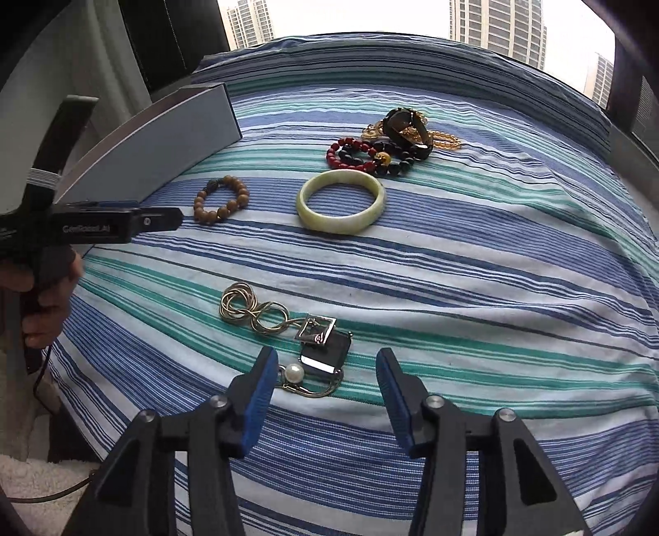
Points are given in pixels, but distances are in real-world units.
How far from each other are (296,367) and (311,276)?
64mm

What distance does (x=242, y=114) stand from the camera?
40.0 centimetres

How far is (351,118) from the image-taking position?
31.8 centimetres

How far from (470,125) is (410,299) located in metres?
0.329

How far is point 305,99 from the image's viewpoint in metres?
0.396

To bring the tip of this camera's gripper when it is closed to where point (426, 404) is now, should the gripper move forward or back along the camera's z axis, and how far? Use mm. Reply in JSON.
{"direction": "back", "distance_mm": 56}

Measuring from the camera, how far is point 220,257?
0.197 m

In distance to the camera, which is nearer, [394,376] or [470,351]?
[394,376]

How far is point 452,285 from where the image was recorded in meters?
0.157

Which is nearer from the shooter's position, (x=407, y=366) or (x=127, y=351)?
(x=407, y=366)

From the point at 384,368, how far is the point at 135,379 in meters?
0.180

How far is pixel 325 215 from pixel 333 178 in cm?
6.1

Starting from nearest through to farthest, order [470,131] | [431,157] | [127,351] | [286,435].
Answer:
[286,435], [127,351], [431,157], [470,131]

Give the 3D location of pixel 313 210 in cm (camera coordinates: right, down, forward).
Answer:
(-1.1, -6.3, 21.1)

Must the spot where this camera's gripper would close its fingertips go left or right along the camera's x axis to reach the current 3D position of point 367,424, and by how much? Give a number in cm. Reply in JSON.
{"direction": "right", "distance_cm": 2.1}

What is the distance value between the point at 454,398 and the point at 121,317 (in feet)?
0.891

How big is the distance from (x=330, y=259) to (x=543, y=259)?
0.600ft

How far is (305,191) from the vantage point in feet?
0.695

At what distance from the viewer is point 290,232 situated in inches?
7.90

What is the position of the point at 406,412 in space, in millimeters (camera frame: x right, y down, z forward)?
(27, 43, 73)

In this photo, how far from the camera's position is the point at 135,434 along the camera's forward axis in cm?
5.3

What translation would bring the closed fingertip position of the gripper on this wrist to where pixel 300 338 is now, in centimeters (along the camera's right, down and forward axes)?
(-1.6, -0.5, 1.6)

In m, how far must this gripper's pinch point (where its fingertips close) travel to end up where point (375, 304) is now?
0.048

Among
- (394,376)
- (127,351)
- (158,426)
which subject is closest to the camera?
(158,426)

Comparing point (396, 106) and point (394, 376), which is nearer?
point (394, 376)

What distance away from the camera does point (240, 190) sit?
0.232 meters

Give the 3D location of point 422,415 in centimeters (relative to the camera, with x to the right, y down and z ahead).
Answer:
(3.2, 4.4, 7.2)
